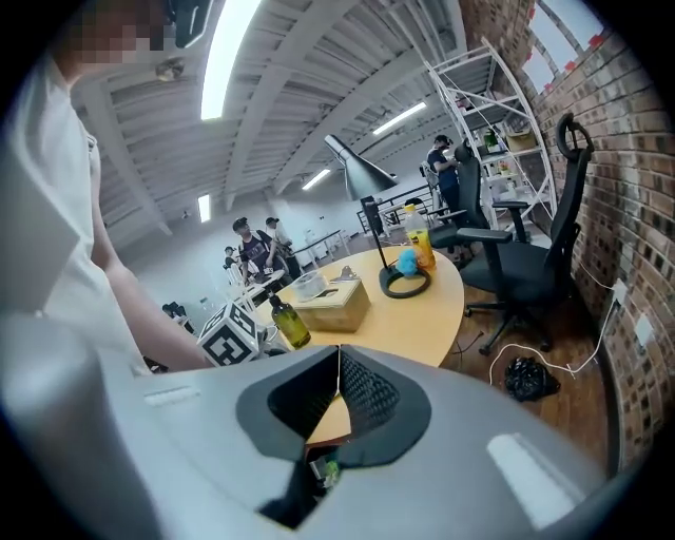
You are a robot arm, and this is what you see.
Input: Tell me the distance between the camera and the spot at pixel (x=206, y=200).
Output: Around 2.1m.
Input: Please compare the spot at pixel (x=462, y=261) and the spot at pixel (x=312, y=142) and say which is nearer to the camera.
Output: the spot at pixel (x=462, y=261)
Input: Looking at this photo, would you say the spot at pixel (x=291, y=157) is nearer to the camera than the spot at pixel (x=341, y=317)? True or false?
Output: false
Input: How far back from the lens is the spot at pixel (x=408, y=140)?
Output: Roughly 3.8m.
Input: I'm checking: the spot at pixel (x=201, y=234) further than 1m from the camera? True or false?
Output: true
